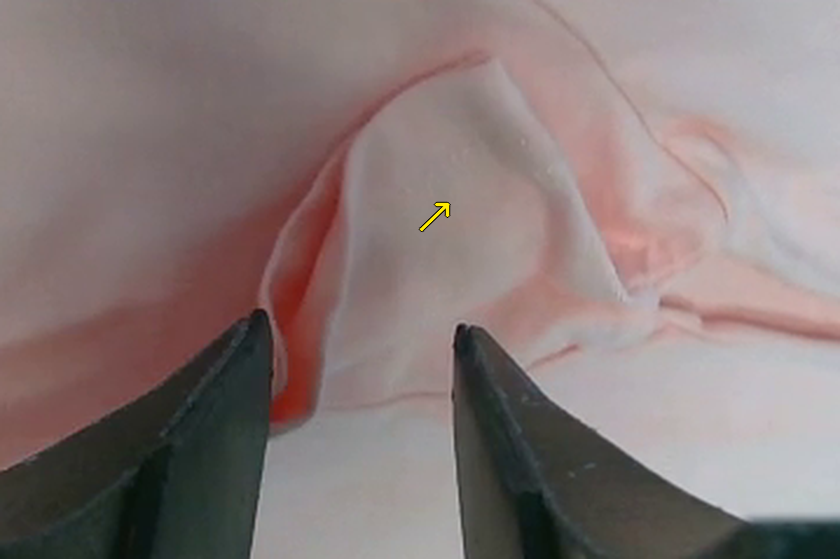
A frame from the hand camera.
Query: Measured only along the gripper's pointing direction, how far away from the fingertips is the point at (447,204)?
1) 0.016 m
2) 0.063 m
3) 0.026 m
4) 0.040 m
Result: 4)
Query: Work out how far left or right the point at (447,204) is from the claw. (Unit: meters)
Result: right: 0.016 m
